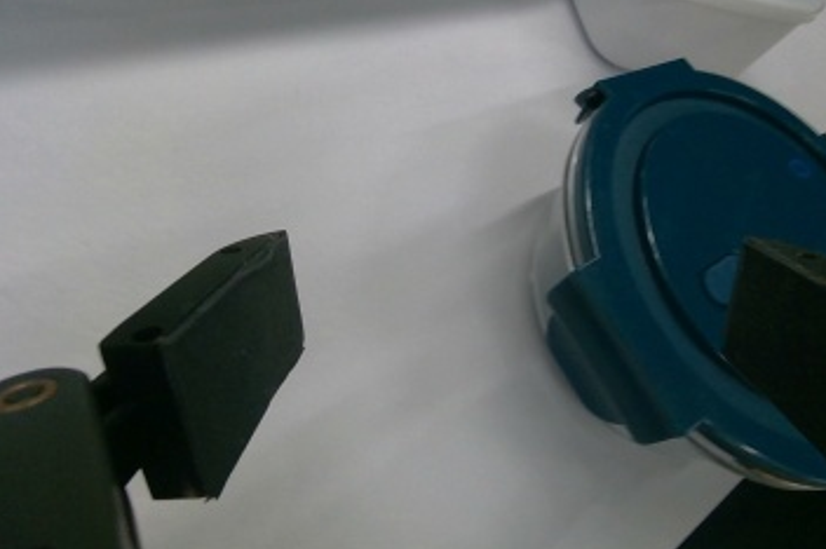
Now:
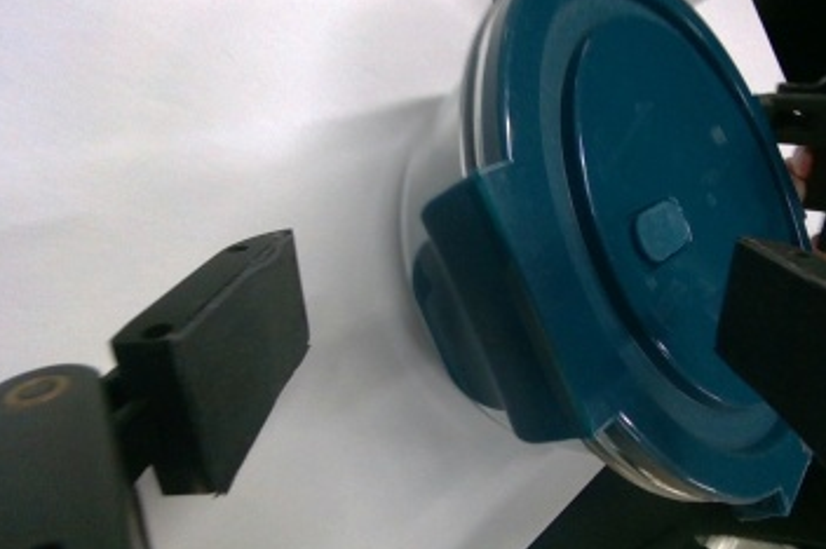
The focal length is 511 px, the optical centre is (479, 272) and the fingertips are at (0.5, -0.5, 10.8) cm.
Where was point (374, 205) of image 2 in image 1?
[512, 285]
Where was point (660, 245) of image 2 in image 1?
[726, 290]
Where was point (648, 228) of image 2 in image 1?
[716, 280]
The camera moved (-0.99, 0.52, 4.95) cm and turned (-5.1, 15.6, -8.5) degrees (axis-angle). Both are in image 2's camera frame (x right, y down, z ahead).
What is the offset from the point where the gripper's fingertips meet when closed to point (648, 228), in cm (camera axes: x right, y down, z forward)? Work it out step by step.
Same point in image 1: (716, 280)
Lens distortion: small
With the camera's turn undone = (716, 280) rotated by (5.1, -15.6, 8.5) degrees = (563, 258)
Disparity in x = 563 - 648 = -85 px
Pixels from centre = 563 - 479 = 84 px
Depth = (focal length * move right - pixels from centre * move ahead) / disparity = (511 * (-0.99) - 84 * 4.95) / (-85) = (-505.89 - 415.8) / (-85) = -921.69 / (-85) = 10.8 cm
Right of the camera = (x - centre x) * depth / focal length = (648 - 479) * 10.8 / 511 = 3.6 cm
Down from the camera = (y - centre y) * depth / focal length = (228 - 272) * 10.8 / 511 = -0.9 cm
Offset = (right, down, depth) - fingertips = (3.6, -0.9, 10.8) - (0.5, -0.5, 10.8) = (3.1, -0.4, 0.0) cm
Between the fingers? maybe
